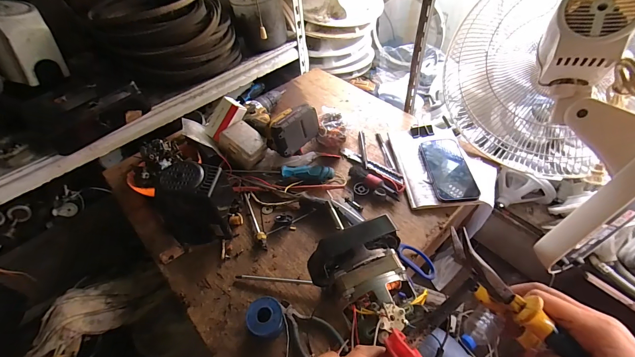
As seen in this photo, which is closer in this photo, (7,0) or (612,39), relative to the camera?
(612,39)

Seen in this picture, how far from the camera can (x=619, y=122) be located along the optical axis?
1.447 feet

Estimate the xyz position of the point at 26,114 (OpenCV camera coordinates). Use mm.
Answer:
(-586, -130, 606)

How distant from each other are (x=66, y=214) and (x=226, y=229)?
47.3 cm

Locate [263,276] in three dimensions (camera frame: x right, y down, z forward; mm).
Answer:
(-93, 169, 517)

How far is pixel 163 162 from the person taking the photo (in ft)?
1.944

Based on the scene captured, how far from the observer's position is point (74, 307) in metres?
0.531

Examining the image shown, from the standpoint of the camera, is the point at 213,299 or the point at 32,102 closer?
the point at 213,299

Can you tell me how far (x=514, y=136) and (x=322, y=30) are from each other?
61.9 centimetres

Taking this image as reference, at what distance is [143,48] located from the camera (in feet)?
2.175

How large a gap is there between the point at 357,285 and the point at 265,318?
0.200m

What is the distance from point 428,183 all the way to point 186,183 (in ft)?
1.478

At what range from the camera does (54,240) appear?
731 mm

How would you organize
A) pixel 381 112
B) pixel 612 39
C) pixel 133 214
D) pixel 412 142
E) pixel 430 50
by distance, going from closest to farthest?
pixel 612 39 → pixel 133 214 → pixel 412 142 → pixel 381 112 → pixel 430 50

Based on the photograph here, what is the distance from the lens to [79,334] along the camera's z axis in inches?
20.78

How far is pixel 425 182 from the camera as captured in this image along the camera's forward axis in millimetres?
607

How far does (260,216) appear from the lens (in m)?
0.594

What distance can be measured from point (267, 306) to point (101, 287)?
1.261 feet

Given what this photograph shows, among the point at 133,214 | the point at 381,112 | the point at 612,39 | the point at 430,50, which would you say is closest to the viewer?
the point at 612,39

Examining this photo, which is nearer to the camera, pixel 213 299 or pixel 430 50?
pixel 213 299

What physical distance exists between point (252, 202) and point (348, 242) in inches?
13.82

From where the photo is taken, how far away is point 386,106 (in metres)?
0.802

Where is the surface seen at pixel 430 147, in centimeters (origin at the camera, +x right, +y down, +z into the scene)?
(24.6, -6.8, 65.6)
